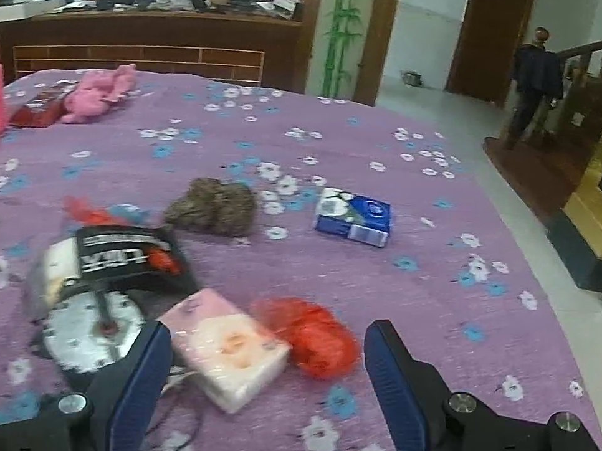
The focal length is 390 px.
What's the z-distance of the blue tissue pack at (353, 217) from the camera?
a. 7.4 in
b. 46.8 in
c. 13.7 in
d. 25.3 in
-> c
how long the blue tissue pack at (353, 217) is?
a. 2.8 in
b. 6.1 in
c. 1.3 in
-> a
